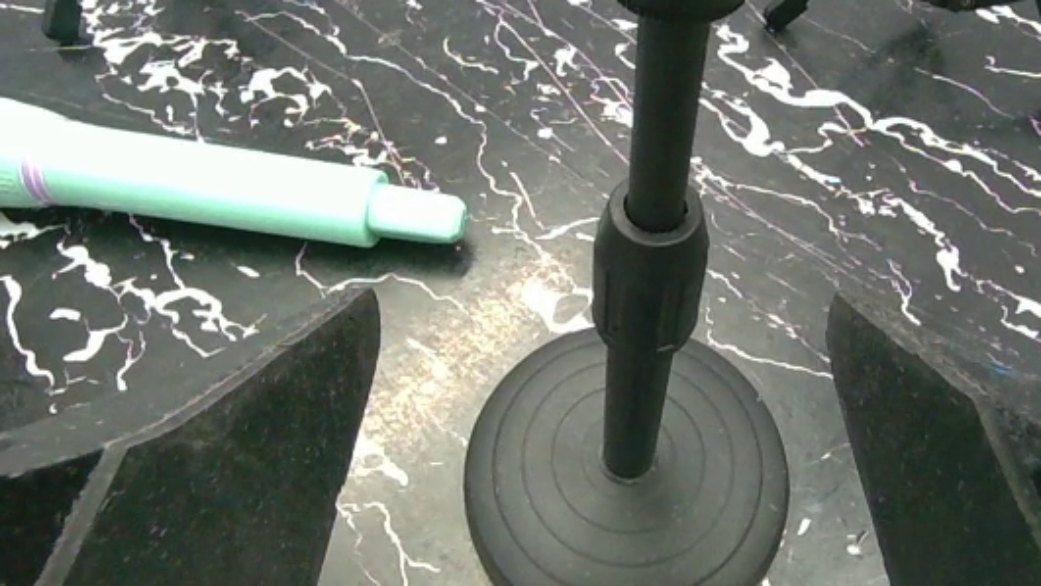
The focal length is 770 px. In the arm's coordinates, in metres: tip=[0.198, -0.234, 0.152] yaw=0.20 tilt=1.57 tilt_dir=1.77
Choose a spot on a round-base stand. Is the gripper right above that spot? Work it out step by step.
Round-base stand: pixel (620, 567)
Spot straight below the gripper: (591, 521)
Error right in the picture ≈ 0.010 m
Error up in the picture ≈ -0.013 m
Picture right, in the arm's axes = (cos(yaw), sin(yaw)) = (cos(0.20), sin(0.20)) = (0.980, 0.199)
Picture up, in the arm's axes = (-sin(yaw), cos(yaw)) = (-0.199, 0.980)
Move = error right × picture right + error up × picture up = 0.010 × (0.980, 0.199) + (-0.013) × (-0.199, 0.980) = (0.012, -0.011) m
Goal = tip + move = (0.198, -0.234) + (0.012, -0.011) = (0.210, -0.245) m
Distance to move = √(0.012² + (-0.011)²) = 0.016 m
Lined up (within 0.02 m)? 0.016 < 0.02, so yes
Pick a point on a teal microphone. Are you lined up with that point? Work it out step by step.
Teal microphone: pixel (59, 161)
Spot straight below the gripper: (591, 521)
Error right in the picture ≈ -0.216 m
Error up in the picture ≈ 0.129 m
Picture right, in the arm's axes = (cos(yaw), sin(yaw)) = (cos(0.20), sin(0.20)) = (0.980, 0.199)
Picture up, in the arm's axes = (-sin(yaw), cos(yaw)) = (-0.199, 0.980)
Move = error right × picture right + error up × picture up = -0.216 × (0.980, 0.199) + 0.129 × (-0.199, 0.980) = (-0.237, 0.083) m
Goal = tip + move = (0.198, -0.234) + (-0.237, 0.083) = (-0.039, -0.151) m
Distance to move = √((-0.237)² + 0.083²) = 0.251 m
Lined up (within 0.02 m)? 0.251 ≥ 0.02, so no
